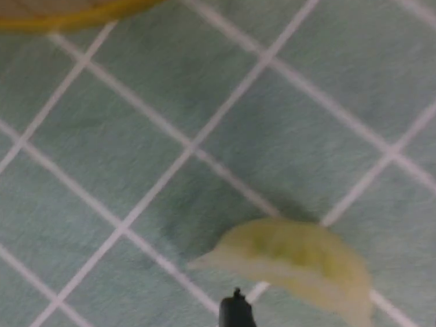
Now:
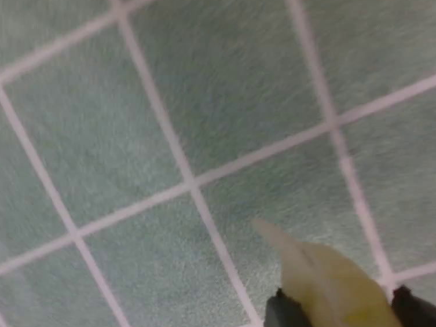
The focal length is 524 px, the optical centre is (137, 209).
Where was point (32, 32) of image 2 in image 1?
out of view
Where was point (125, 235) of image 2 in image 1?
[93, 286]
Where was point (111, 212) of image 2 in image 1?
[76, 271]
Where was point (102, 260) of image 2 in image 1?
[84, 313]
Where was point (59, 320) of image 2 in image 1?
out of view
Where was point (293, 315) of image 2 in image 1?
on the gripper
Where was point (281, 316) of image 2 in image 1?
on the gripper
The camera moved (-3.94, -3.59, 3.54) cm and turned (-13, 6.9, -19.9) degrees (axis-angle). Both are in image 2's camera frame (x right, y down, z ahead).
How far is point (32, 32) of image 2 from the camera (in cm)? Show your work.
In image 1: out of view, so can't triangulate
Depth by eye ≈ 15.0 cm
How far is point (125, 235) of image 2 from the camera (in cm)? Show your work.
In image 1: (93, 286)
Lens distortion: small
With the camera's turn undone = (93, 286) rotated by (13, -6.9, 19.9) degrees = (26, 138)
Disparity in x = 26 − 125 = -99 px
Pixels from centre = 26 − 137 = -111 px
Depth = (focal length × move right − pixels from centre × move ahead) / disparity = (524 × (-3.94) − (-111) × 3.54) / (-99) = (-2064.56 − (-392.94)) / (-99) = -1671.62 / (-99) = 16.9 cm
